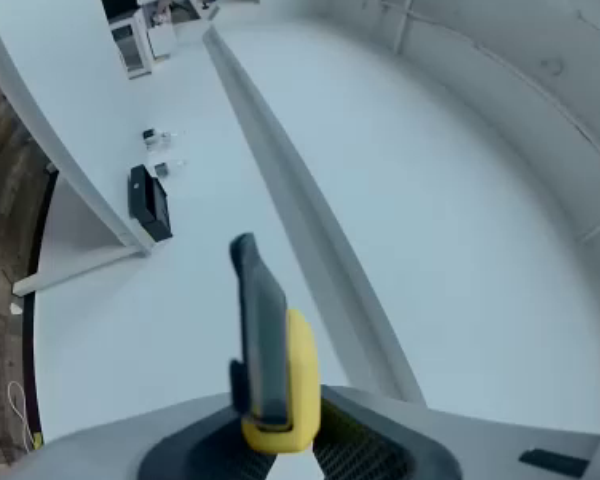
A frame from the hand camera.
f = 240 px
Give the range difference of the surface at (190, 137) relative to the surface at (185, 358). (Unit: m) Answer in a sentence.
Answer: Depth-wise, the surface at (190, 137) exceeds the surface at (185, 358) by 0.59 meters.
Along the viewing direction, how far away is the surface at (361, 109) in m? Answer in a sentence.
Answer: The surface at (361, 109) is at a depth of 1.29 meters.
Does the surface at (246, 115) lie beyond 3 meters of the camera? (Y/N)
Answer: N
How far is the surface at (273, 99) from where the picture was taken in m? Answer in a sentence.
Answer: The photo places the surface at (273, 99) at a depth of 1.26 meters.
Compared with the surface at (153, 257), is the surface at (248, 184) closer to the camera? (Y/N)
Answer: N
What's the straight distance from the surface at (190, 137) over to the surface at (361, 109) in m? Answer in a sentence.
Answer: Taking depth into account, the surface at (190, 137) and the surface at (361, 109) are 0.98 meters apart.
